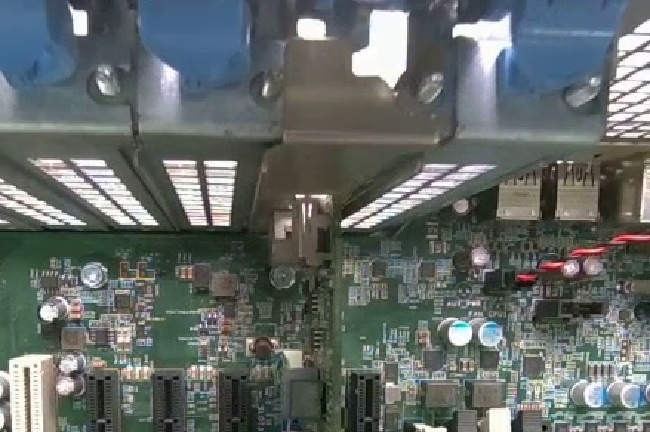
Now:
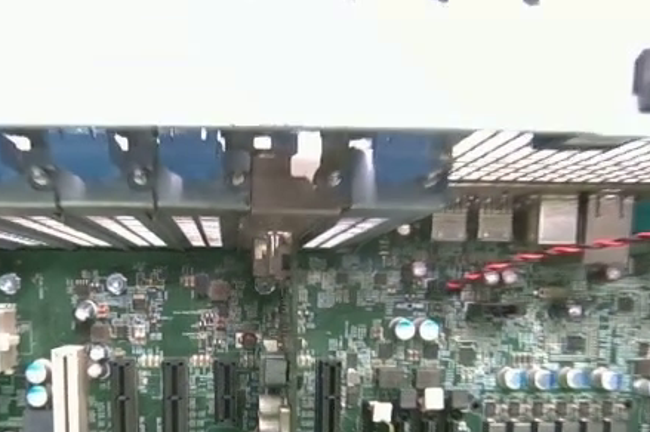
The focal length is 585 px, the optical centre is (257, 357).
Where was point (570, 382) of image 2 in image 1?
out of view
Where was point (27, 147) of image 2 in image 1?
out of view
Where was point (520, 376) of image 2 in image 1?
[601, 391]
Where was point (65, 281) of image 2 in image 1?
[29, 273]
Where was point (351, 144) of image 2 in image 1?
[457, 31]
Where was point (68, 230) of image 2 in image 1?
[15, 192]
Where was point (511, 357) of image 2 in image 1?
[588, 367]
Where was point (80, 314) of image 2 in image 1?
[47, 314]
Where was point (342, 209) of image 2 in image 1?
[441, 137]
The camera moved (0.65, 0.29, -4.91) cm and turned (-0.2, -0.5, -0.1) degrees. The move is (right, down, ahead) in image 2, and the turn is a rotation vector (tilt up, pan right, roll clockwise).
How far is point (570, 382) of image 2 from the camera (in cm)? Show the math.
Match in image 1: out of view, so can't triangulate
Estimated depth ≈ 23.7 cm
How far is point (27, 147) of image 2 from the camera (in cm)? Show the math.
Match in image 1: out of view, so can't triangulate
Estimated depth ≈ 11.8 cm
